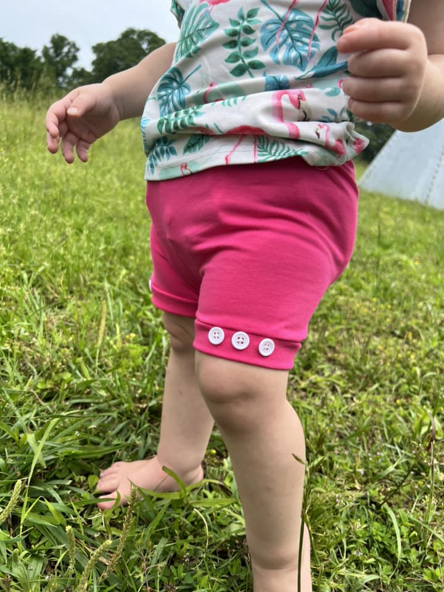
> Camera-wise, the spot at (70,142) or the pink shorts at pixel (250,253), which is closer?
The pink shorts at pixel (250,253)
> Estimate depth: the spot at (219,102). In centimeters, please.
76.6 cm
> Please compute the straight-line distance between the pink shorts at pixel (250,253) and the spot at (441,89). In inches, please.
9.2 in
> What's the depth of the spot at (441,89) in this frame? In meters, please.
0.725 m
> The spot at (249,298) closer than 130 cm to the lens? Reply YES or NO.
YES
